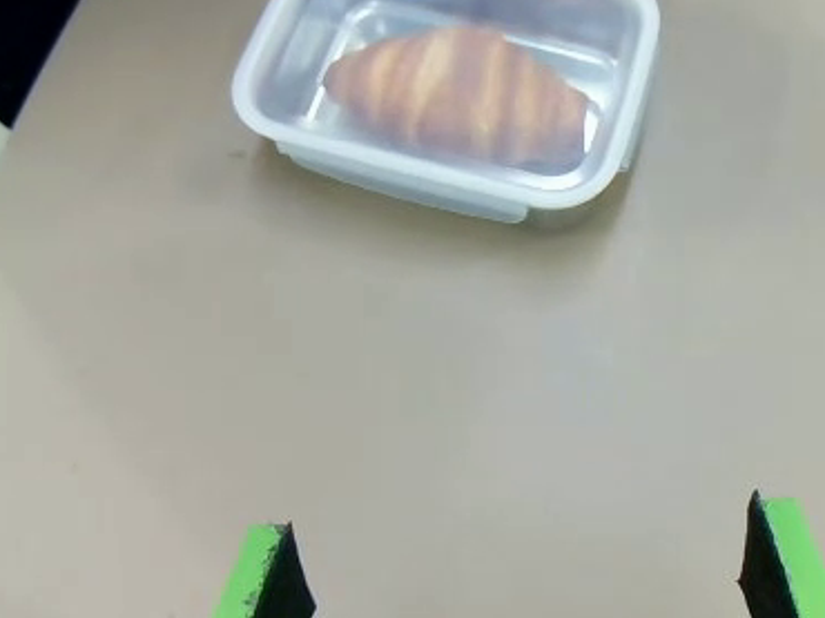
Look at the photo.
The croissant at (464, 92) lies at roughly 0.391 m from the camera.
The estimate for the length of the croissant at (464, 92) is 0.138 m.
